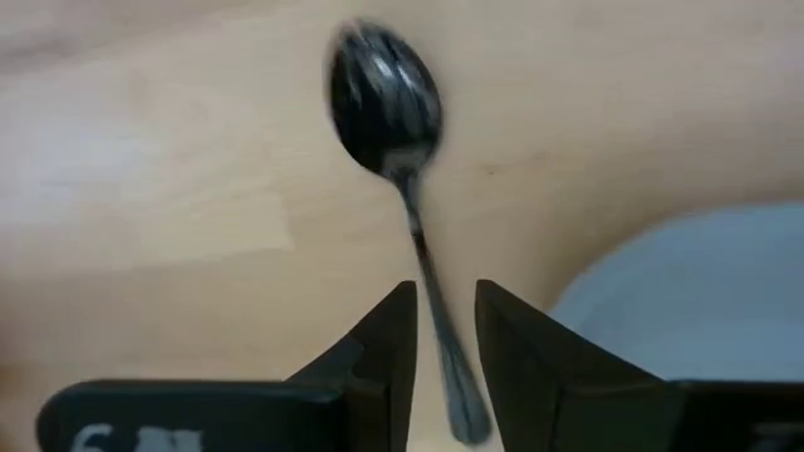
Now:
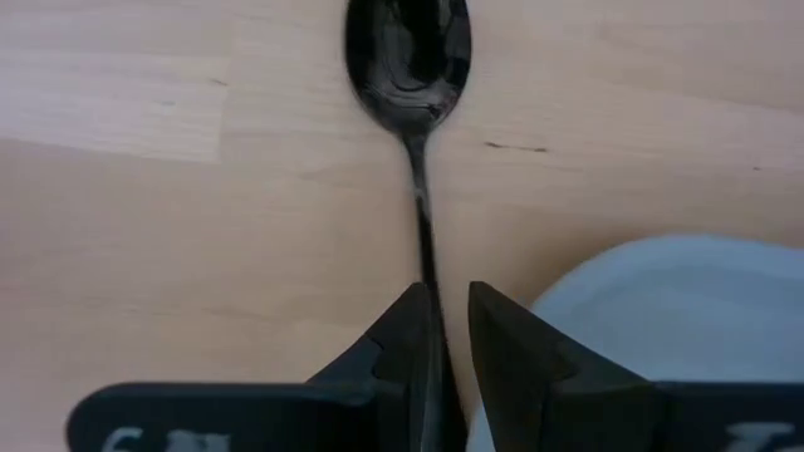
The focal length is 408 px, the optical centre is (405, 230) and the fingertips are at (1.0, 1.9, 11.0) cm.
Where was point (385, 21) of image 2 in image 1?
[358, 102]
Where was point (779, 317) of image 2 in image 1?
out of view
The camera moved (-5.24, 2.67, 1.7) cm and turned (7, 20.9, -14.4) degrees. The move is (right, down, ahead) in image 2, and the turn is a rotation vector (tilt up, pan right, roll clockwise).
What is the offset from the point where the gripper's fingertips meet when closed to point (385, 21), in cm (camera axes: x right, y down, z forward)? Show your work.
Match in image 1: (358, 102)
Lens distortion: small
Corrected for the turn = (358, 102) rotated by (-7, -20.9, 14.4) degrees = (230, 117)
Parallax in x = 230 - 385 = -155 px
Pixels from centre = 230 - 405 = -175 px
Depth = (focal length × move right - pixels from centre × move ahead) / parallax = (408 × (-5.24) - (-175) × 1.7) / (-155) = (-2137.92 - (-297.5)) / (-155) = -1840.42 / (-155) = 11.9 cm
Right of the camera = (x - centre x) × depth / focal length = (385 - 405) × 11.9 / 408 = -0.6 cm
Down from the camera = (y - centre y) × depth / focal length = (21 - 230) × 11.9 / 408 = -6.1 cm
From the fingertips = (right, down, depth) - fingertips = (-0.6, -6.1, 11.9) - (1.0, 1.9, 11.0) = (-1.6, -8.0, 0.9) cm
Between the fingers? no
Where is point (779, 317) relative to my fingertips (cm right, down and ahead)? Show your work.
Match in image 1: out of view, so can't triangulate
Depth ≈ 14.2 cm
Right of the camera ≈ 13.2 cm
Down from the camera ≈ 3.1 cm
From the fingertips = (right, down, depth) - fingertips = (13.2, 3.1, 14.2) - (1.0, 1.9, 11.0) = (12.2, 1.2, 3.2) cm
Between the fingers? no
